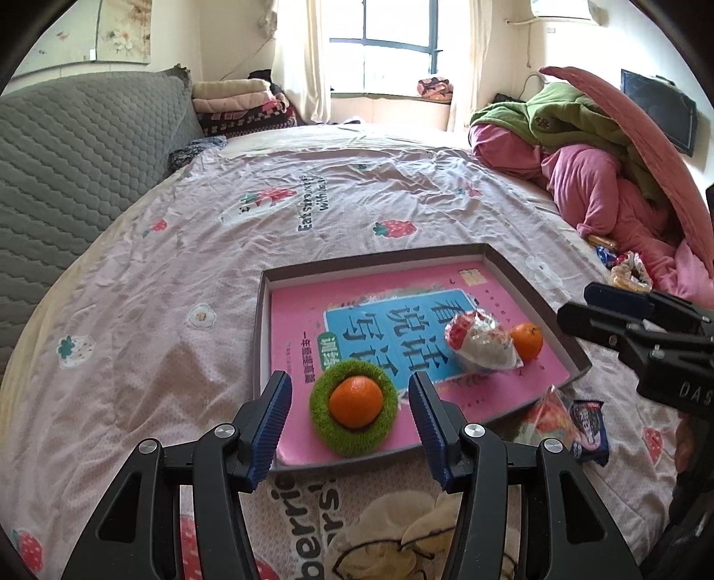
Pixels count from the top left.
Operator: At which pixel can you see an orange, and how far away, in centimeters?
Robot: <355, 400>, 18.6 cm
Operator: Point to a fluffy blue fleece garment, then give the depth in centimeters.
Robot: not in view
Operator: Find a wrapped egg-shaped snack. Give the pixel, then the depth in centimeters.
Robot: <482, 342>, 20.1 cm
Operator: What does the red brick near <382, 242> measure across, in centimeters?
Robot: no red brick visible
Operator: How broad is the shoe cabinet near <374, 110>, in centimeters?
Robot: can't see any shoe cabinet
